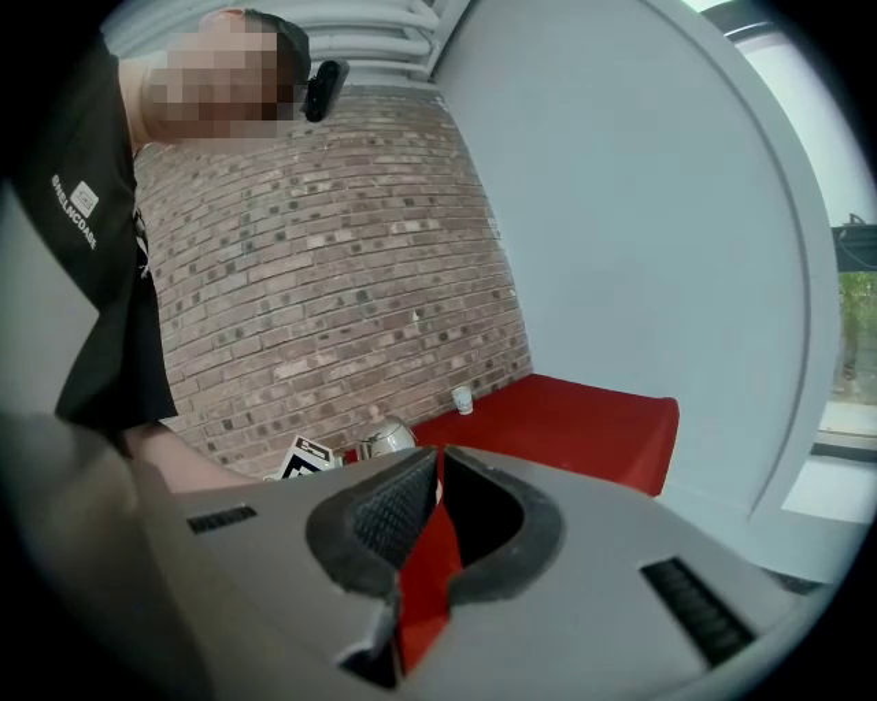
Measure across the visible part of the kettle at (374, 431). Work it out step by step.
Real span ≈ 9.7 cm
Endpoints: (357, 436), (405, 423)
Span in the image = √((405 − 357)² + (436 − 423)²) = 50 px
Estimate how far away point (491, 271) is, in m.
0.907
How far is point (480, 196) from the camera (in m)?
0.885
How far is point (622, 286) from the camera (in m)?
0.521
